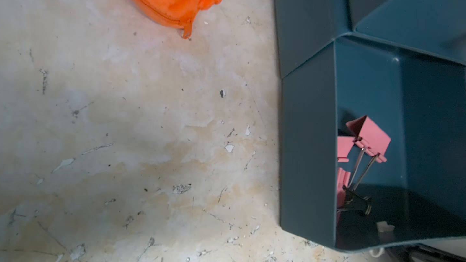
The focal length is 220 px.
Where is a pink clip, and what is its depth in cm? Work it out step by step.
Position in the image: (371, 138)
Endpoints: (351, 120), (384, 152)
Apparent size = √((384 - 351)² + (152 - 120)²) = 46 px
Physical size ≈ 4.8 cm
Depth = focal length × physical size / apparent size = 220 × 4.8 / 46 = 23.0 cm
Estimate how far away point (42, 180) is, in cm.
14.0
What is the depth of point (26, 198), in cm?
13.6
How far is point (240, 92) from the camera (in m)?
0.201
